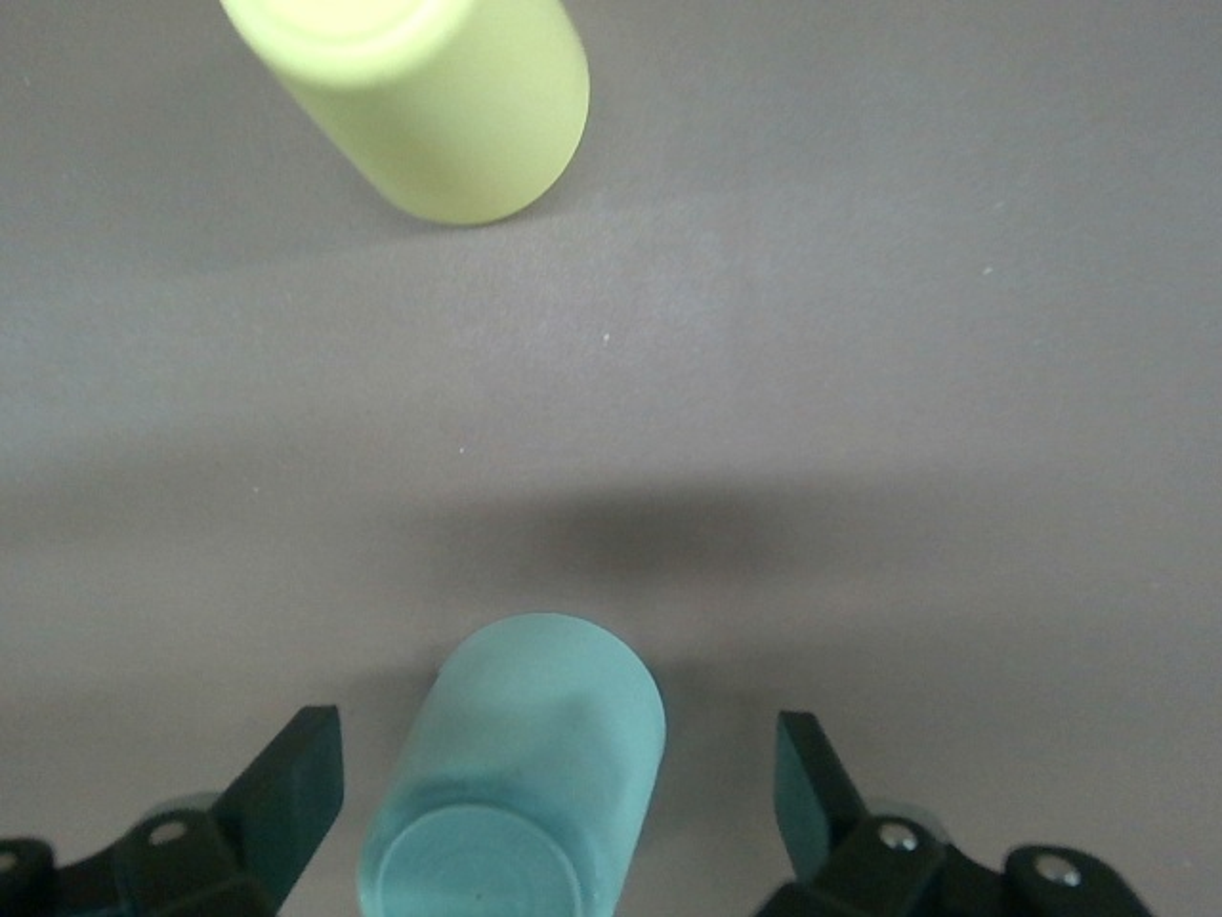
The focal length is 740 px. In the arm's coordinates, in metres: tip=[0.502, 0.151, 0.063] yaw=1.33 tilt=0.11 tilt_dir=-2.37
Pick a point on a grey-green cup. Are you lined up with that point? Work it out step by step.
Grey-green cup: pixel (514, 767)
Going straight down, the gripper lands at: (570, 720)
Offset right in the picture ≈ -0.009 m
Offset up in the picture ≈ -0.002 m
Picture right, in the arm's axes = (cos(yaw), sin(yaw)) = (cos(1.33), sin(1.33)) = (0.238, 0.971)
Picture up, in the arm's axes = (-sin(yaw), cos(yaw)) = (-0.971, 0.238)
Move = offset right * picture right + offset up * picture up = -0.009 * (0.238, 0.971) + (-0.002) * (-0.971, 0.238) = (0.000, -0.009) m
Goal = tip + move = (0.502, 0.151) + (0.000, -0.009) = (0.502, 0.142) m
Distance to move = sqrt(0.000^2 + (-0.009)^2) = 0.009 m
Lined up (within 0.02 m)? 0.009 < 0.02, so yes
